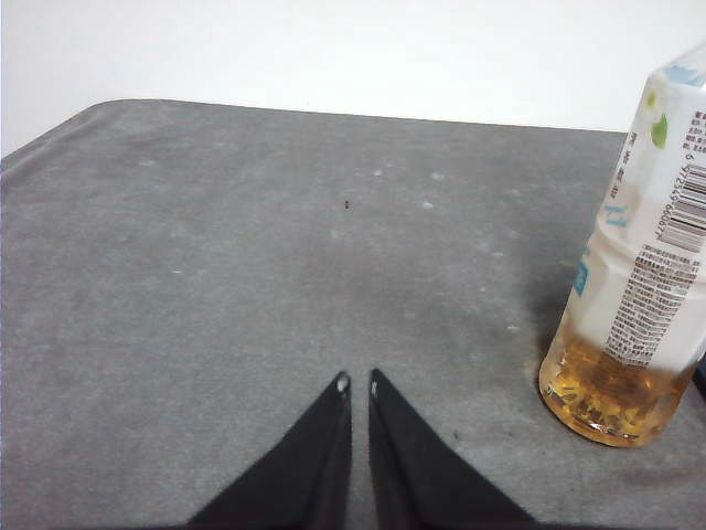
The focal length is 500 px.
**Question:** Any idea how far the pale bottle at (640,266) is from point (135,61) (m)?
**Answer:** 0.676

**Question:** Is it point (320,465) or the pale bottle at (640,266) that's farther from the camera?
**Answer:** pale bottle at (640,266)

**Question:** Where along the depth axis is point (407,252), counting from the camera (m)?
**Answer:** 0.406

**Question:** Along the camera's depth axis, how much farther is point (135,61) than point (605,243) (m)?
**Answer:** 0.444

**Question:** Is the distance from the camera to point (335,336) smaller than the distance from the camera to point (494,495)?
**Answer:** No.

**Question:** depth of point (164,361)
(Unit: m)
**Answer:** 0.290

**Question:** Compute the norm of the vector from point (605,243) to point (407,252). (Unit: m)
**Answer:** 0.196

